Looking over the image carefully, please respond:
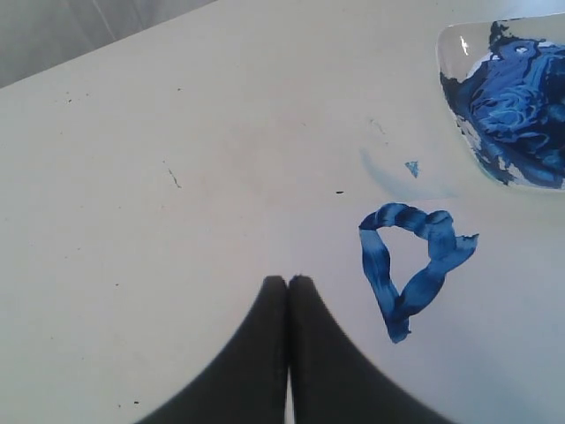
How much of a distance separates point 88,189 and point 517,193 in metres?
0.423

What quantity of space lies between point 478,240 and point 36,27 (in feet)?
1.907

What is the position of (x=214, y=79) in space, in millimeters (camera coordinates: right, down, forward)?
(-82, -141, 546)

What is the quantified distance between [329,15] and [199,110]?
236 millimetres

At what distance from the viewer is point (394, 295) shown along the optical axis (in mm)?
356

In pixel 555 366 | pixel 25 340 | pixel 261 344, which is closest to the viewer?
pixel 261 344

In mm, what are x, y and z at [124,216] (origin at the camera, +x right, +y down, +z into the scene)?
(-155, 24, 433)

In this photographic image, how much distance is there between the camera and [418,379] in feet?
1.048

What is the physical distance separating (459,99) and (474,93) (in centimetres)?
1.6

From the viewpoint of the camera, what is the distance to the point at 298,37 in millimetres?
579

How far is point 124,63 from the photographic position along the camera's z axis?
1.935ft

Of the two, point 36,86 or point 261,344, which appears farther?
point 36,86

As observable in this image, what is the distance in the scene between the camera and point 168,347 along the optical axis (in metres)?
0.353

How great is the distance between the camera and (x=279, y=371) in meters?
0.074

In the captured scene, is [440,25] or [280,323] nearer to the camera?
[280,323]

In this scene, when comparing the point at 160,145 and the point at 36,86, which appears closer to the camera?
the point at 160,145

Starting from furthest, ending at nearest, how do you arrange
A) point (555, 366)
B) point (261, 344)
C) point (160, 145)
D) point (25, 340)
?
point (160, 145) > point (25, 340) > point (555, 366) > point (261, 344)

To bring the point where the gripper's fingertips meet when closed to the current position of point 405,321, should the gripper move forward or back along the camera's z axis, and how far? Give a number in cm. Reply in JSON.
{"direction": "forward", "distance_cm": 22.3}

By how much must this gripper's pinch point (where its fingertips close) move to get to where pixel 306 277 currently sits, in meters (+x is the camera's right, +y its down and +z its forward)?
(0.021, 0.042, 0.256)

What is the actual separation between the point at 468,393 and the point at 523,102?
0.939ft

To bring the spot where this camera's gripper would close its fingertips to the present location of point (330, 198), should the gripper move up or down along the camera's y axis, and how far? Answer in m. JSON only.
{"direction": "up", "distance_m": 0.026}

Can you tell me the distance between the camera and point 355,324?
1.140 feet

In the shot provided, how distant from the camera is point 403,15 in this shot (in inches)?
22.97

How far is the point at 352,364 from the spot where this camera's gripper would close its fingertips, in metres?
0.046

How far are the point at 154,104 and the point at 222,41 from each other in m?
0.138

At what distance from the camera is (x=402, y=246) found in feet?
1.252

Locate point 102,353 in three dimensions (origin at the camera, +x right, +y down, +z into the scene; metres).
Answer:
(-0.144, 0.130, 0.355)
